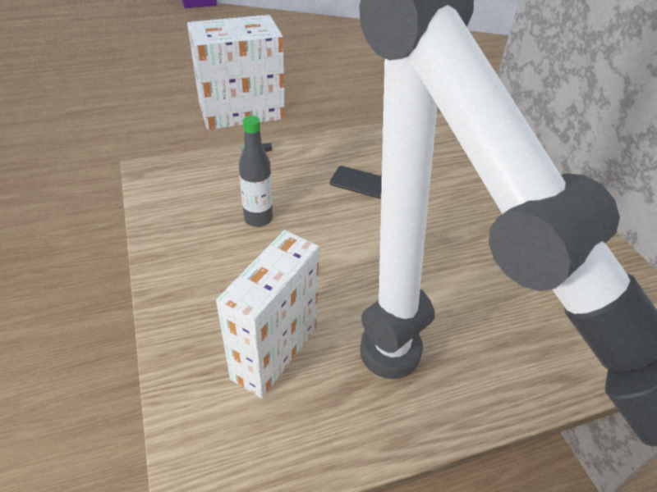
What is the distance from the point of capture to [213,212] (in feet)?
3.583

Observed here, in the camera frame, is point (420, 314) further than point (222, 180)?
No

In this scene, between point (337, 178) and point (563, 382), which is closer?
point (563, 382)

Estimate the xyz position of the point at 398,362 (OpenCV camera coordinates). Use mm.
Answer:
(109, 181, 818)

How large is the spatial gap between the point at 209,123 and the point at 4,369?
1.306 metres

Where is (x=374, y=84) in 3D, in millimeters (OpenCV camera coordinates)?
(237, -838, 2731)

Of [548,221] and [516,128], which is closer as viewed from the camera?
[548,221]

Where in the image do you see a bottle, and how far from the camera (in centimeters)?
(254, 176), 97.6 centimeters

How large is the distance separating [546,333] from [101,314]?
1.313 meters

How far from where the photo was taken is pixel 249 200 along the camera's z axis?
102.0 cm

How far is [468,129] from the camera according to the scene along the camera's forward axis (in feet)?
1.540

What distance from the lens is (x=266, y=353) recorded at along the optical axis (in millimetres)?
743

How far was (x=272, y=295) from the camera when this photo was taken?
0.689 metres

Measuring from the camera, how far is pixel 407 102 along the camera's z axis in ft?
1.789

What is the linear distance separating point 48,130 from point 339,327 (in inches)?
78.95

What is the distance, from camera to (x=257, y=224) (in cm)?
106.2

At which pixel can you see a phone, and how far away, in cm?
(357, 181), 117.1 cm

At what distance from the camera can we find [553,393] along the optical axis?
32.69 inches

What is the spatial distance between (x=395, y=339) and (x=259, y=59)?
177.7 centimetres
